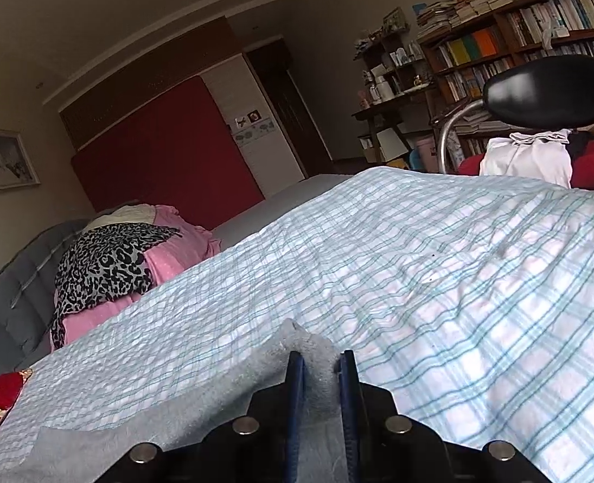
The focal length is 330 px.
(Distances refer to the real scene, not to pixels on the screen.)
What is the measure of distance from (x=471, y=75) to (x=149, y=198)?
332.5 cm

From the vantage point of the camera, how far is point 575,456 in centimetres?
9.0

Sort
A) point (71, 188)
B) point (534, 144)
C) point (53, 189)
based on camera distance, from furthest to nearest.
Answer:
1. point (71, 188)
2. point (53, 189)
3. point (534, 144)

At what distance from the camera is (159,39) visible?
3.374 m

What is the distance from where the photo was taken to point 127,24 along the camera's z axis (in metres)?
2.854

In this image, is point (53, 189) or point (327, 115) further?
point (327, 115)

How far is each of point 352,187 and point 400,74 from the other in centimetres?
250.7

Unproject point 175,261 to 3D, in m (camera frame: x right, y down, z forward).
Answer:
(-0.489, 0.071, 1.282)

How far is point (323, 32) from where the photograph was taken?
371.9cm

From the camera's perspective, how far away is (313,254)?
22.89 inches

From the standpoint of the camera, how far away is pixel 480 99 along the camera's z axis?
2.958 feet

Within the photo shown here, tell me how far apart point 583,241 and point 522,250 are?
6.1 cm

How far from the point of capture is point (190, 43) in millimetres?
3460

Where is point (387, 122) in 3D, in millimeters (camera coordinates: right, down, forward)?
(981, -1340, 3472)

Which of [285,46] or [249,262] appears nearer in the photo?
[249,262]

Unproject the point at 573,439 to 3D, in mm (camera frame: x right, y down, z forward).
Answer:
(135, 93, 99)

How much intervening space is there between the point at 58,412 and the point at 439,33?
266.3 centimetres

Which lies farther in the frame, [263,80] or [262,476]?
[263,80]

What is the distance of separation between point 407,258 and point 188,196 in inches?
136.58

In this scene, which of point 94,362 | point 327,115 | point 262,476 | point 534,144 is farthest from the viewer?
point 327,115

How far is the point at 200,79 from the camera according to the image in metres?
3.379

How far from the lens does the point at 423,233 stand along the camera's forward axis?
435 millimetres

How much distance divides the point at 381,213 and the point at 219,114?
336.5 cm
